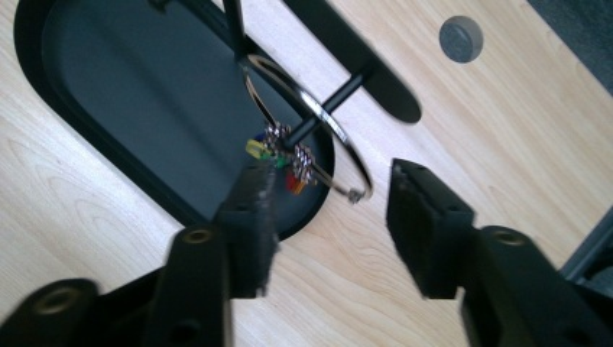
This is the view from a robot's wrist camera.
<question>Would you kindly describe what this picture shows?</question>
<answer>A gripper's two dark fingers reach toward a metal hoop with small colourful pieces, hanging on a dark stand with a tray-like base on a light wood-grain table.</answer>
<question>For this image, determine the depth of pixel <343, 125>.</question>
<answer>approximately 12.2in</answer>
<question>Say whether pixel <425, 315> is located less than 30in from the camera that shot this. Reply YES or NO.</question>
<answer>YES</answer>
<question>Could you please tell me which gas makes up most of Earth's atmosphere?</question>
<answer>Nitrogen.</answer>
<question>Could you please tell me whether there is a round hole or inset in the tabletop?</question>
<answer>Yes, there is.</answer>
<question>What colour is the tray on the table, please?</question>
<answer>The tray is black.</answer>
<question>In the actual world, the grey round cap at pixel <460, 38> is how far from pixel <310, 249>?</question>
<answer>approximately 10.5in</answer>
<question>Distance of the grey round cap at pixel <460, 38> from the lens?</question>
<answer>approximately 12.9in</answer>
